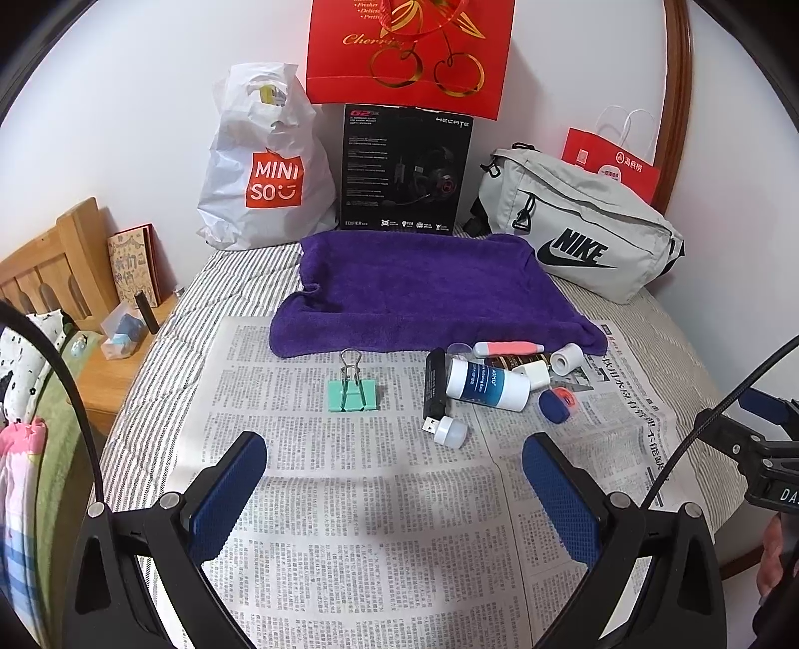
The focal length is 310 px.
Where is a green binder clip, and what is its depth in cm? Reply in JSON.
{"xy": [348, 395], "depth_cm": 26.2}
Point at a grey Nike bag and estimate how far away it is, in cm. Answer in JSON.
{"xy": [592, 233], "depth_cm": 40.7}
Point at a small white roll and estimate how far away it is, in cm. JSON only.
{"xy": [567, 359], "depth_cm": 29.9}
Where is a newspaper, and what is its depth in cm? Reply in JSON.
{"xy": [373, 535], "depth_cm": 18.3}
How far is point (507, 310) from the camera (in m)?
0.384
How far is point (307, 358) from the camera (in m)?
0.304
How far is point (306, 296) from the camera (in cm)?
31.3
